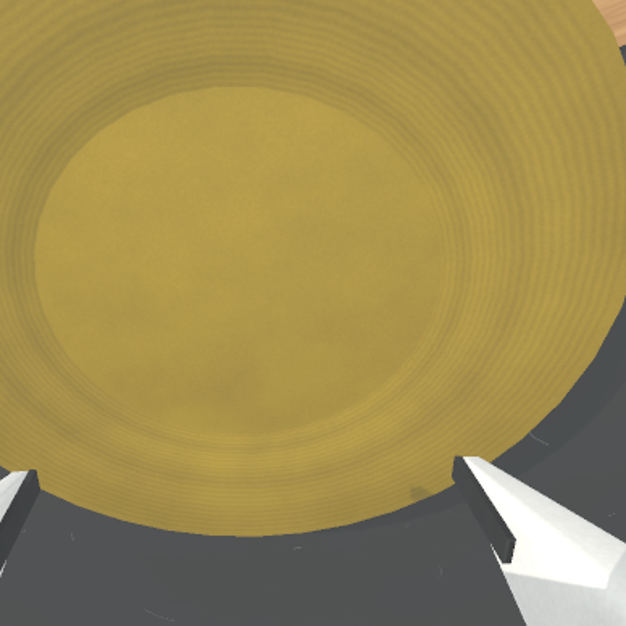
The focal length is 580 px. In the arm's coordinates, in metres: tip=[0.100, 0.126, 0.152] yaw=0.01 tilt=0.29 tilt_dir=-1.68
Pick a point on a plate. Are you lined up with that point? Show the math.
Plate: at (239, 204)
Where the gripper would land: (247, 255)
Offset right in the image ≈ -0.002 m
Offset up in the image ≈ 0.014 m
Image right, in the arm's axes = (cos(yaw), sin(yaw)) = (cos(0.01), sin(0.01)) = (1.000, 0.010)
Image up, in the arm's axes = (-sin(yaw), cos(yaw)) = (-0.010, 1.000)
Move = offset right * image right + offset up * image up = -0.002 * (1.000, 0.010) + 0.014 * (-0.010, 1.000) = (-0.002, 0.014) m
New position = tip + move = (0.100, 0.126) + (-0.002, 0.014) = (0.098, 0.140) m
Length of the move = sqrt((-0.002)^2 + 0.014^2) = 0.014 m
Lined up (within 0.02 m)? 0.014 < 0.02, so yes
